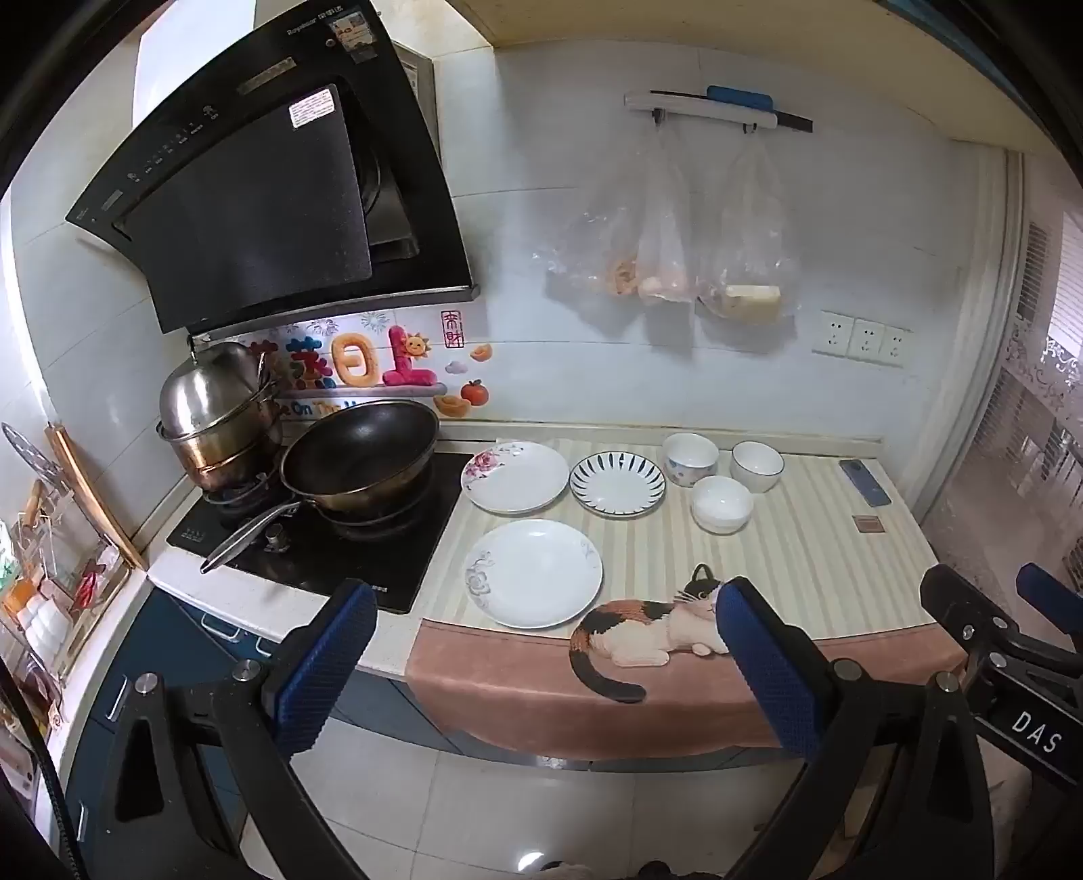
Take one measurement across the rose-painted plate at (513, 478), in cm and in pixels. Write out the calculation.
True size: about 21.4 cm
Edge pixels: (461, 478), (568, 478)
Apparent size = 568 - 461 = 107 px
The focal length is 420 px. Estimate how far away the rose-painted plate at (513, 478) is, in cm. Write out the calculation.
Depth = focal length * true size / apparent size = 420 * 21.4 / 107 = 84.0 cm
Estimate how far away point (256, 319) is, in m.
0.712
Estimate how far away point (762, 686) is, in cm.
8.4
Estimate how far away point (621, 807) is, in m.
0.850
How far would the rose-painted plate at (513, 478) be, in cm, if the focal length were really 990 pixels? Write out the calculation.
Depth = focal length * true size / apparent size = 990 * 21.4 / 107 = 198.0 cm
